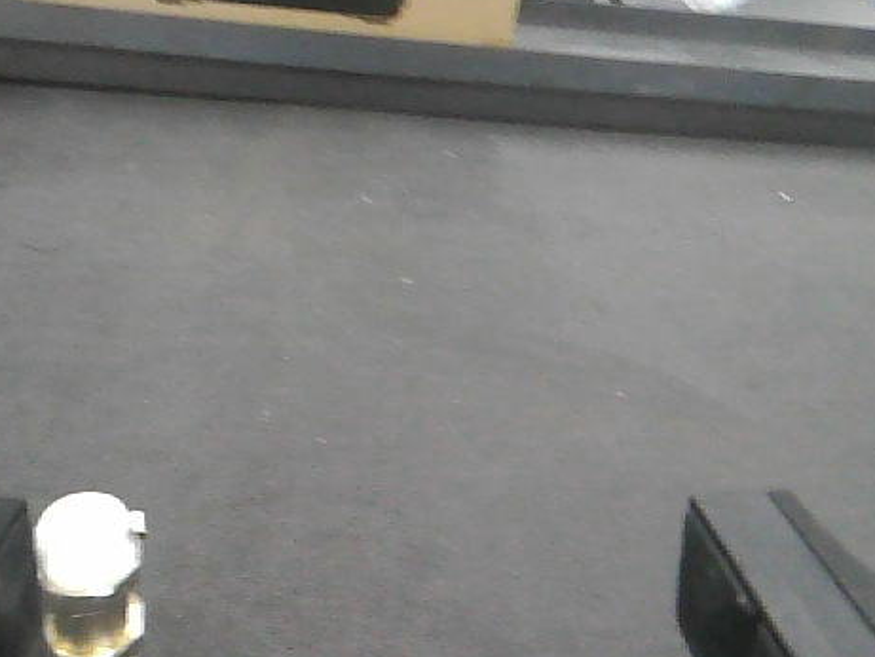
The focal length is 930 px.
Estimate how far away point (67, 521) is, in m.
0.381
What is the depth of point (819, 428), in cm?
62.0
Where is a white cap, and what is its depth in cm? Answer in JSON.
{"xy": [88, 536], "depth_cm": 37.8}
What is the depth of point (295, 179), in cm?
79.6
